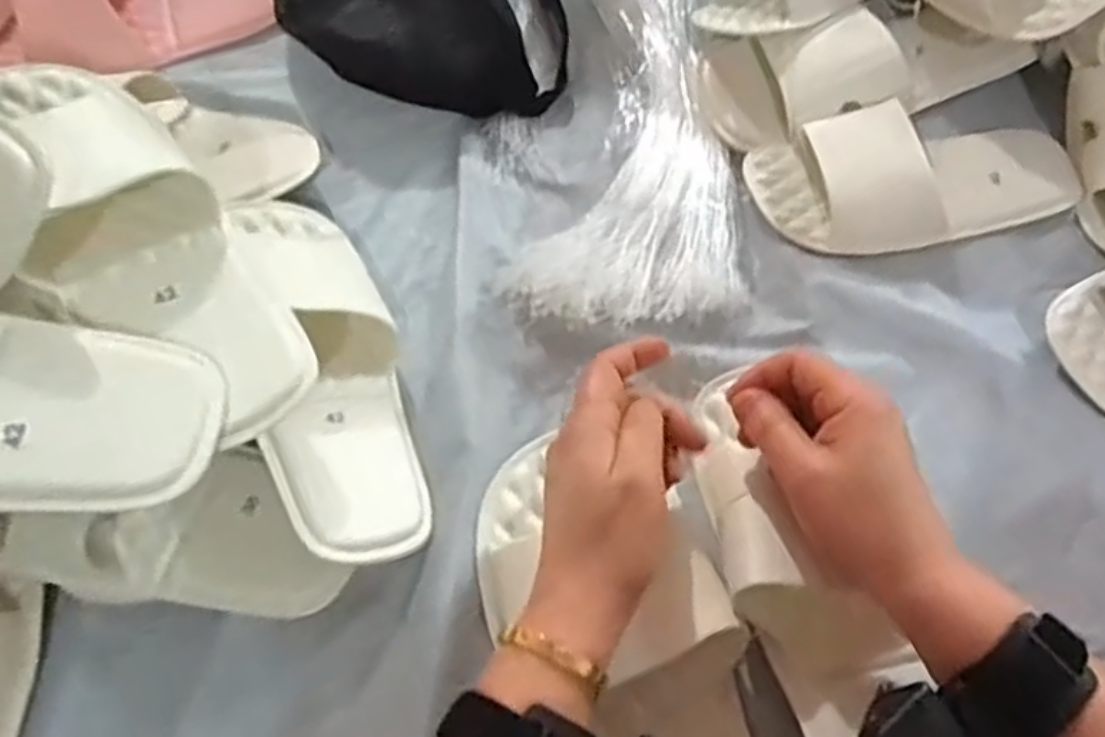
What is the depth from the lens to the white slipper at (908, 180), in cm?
57.5
